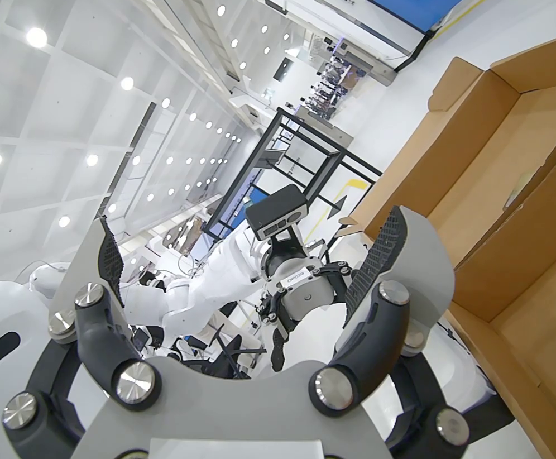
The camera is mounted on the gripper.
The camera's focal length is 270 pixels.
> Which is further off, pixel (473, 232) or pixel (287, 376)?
pixel (473, 232)
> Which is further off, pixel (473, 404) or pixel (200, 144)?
pixel (200, 144)
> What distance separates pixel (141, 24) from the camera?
about 9.8 feet
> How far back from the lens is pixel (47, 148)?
about 9.7 feet
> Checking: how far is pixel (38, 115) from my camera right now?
about 8.5 feet
